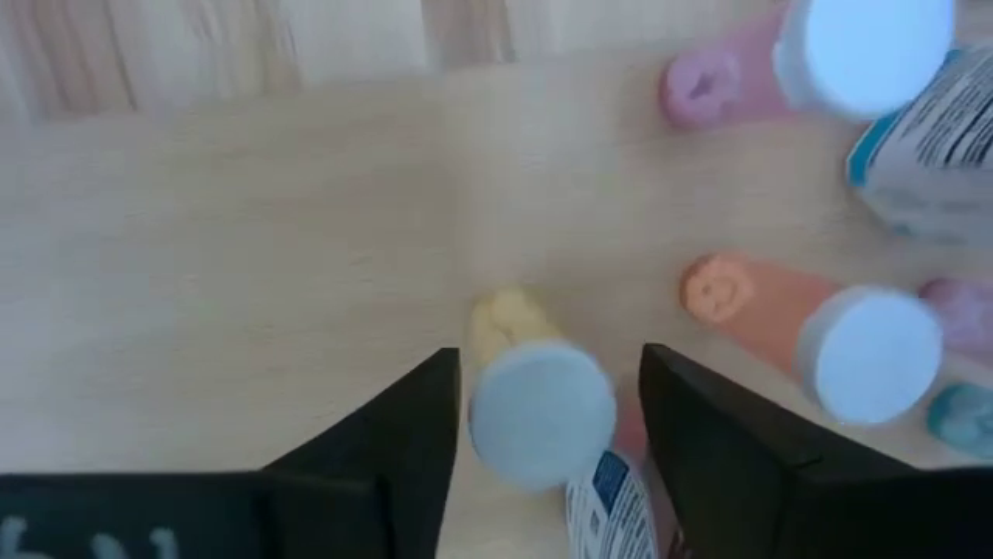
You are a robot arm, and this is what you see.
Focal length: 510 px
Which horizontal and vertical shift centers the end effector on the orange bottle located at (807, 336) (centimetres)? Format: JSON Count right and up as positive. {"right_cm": 4.8, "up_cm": 1.1}
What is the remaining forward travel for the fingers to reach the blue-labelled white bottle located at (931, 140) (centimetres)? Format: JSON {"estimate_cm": 3.3}
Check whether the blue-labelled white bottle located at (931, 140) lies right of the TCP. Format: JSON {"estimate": true}
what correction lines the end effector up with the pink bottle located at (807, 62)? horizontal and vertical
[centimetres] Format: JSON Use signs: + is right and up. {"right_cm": 3.9, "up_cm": 6.0}
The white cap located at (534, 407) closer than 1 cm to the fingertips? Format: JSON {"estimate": false}
